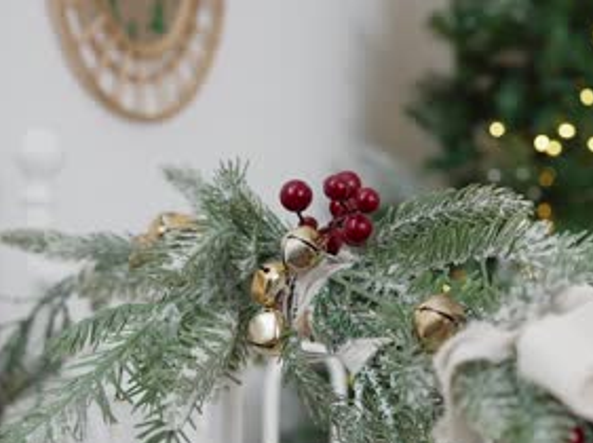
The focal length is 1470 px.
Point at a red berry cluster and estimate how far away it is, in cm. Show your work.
Pixel: (340, 207)
Opposite edges: (281, 190), (372, 222)
Apparent size = √((372 − 281)² + (222 − 190)²) = 96 px
Real size ≈ 7.2 cm
Distance from the camera = focal length × real size / apparent size = 1470 × 7.2 / 96 = 110.2 cm
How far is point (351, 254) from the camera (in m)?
1.093
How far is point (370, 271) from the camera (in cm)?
106.5
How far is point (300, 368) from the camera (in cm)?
105.8
